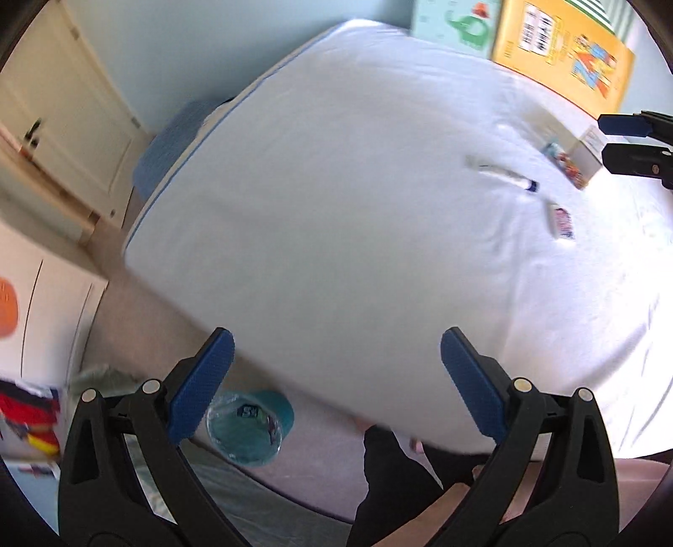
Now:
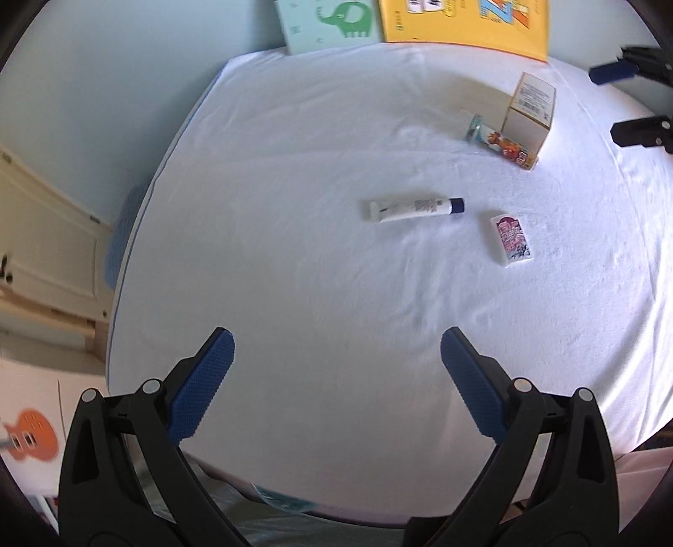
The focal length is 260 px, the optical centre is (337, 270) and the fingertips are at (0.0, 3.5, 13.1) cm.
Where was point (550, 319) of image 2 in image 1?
[580, 294]
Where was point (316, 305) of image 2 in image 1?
[419, 210]
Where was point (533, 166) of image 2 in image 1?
[583, 188]
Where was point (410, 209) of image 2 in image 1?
[502, 172]
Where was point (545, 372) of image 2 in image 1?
[573, 333]
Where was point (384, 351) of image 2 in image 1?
[468, 261]
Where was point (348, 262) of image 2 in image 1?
[449, 189]
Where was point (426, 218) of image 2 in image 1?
[511, 184]
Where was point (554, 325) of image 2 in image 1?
[582, 300]
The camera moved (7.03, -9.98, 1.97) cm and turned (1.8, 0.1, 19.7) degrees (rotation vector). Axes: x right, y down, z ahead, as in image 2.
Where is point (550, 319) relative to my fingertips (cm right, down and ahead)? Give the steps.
Match in image 1: (580, 294)
Lens distortion: too large to triangulate
Depth by eye ≈ 16.2 cm
Right of the camera ≈ 18.1 cm
Down from the camera ≈ 4.2 cm
Offset = (right, down, depth) - fingertips = (18.1, 4.2, 16.2) - (0.0, 3.5, 13.1) = (18.1, 0.7, 3.1) cm
Would the fingertips close on that exact spot? no
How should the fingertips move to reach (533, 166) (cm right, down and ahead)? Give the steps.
Match in image 1: (583, 188)
Lens distortion: too large to triangulate
Depth by eye ≈ 19.7 cm
Right of the camera ≈ 20.4 cm
Down from the camera ≈ -10.9 cm
Offset = (right, down, depth) - fingertips = (20.4, -10.9, 19.7) - (0.0, 3.5, 13.1) = (20.4, -14.4, 6.6) cm
Would the fingertips close on that exact spot? no
